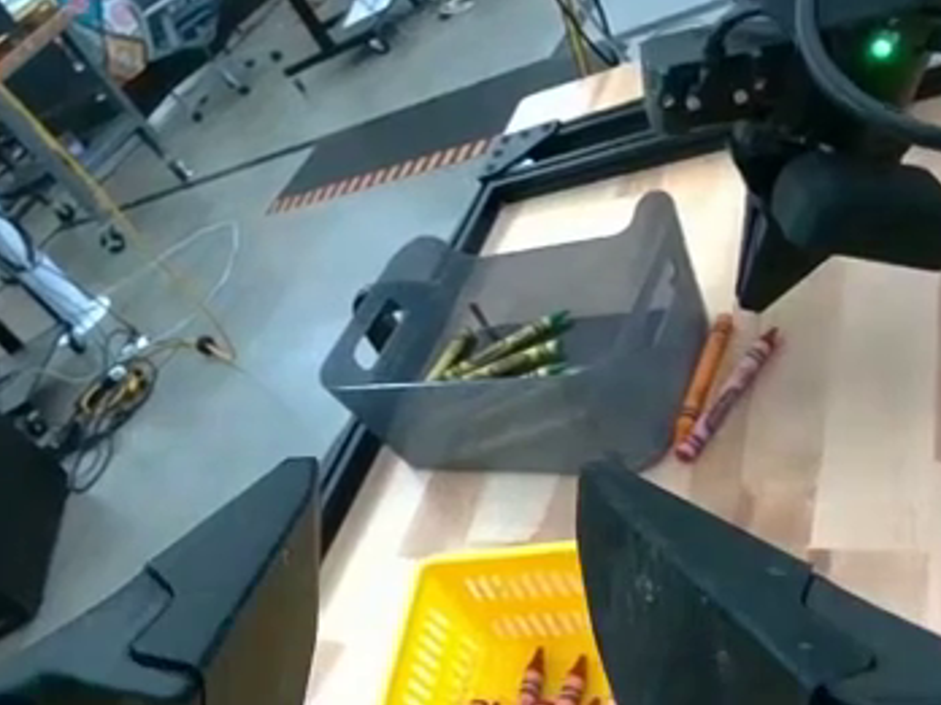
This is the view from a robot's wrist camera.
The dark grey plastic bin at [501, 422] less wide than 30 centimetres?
yep
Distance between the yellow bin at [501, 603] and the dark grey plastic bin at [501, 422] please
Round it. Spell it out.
ten centimetres
